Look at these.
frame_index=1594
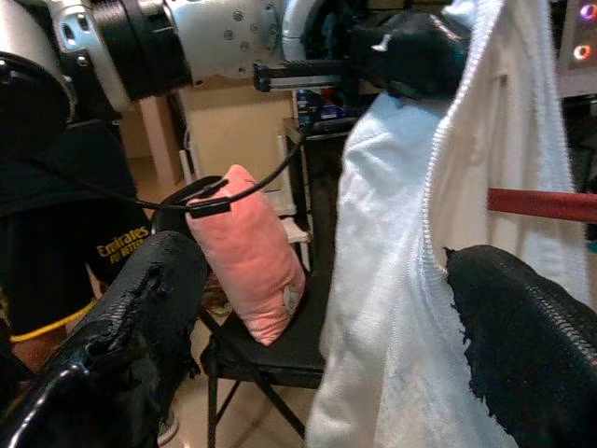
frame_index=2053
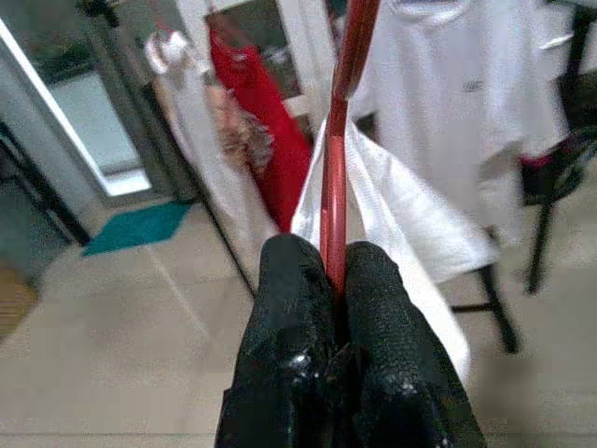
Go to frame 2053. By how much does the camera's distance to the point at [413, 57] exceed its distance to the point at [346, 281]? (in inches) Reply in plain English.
The gap is 23.4 inches.
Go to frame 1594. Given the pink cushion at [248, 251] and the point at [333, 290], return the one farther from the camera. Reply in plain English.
Farther: the pink cushion at [248, 251]
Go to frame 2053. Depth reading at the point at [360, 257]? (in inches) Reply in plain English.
The camera is 3.3 inches from the point at [360, 257].
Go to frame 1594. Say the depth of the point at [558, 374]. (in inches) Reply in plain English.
I'd estimate 2.4 inches.
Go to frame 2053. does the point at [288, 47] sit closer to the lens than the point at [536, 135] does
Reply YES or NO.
NO
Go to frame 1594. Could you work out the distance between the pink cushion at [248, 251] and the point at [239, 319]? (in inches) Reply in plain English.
It comes to 7.0 inches.
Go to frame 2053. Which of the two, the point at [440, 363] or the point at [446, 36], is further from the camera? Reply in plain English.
The point at [446, 36], it's more distant.
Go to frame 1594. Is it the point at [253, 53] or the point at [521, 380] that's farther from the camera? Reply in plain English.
The point at [253, 53] is deeper.
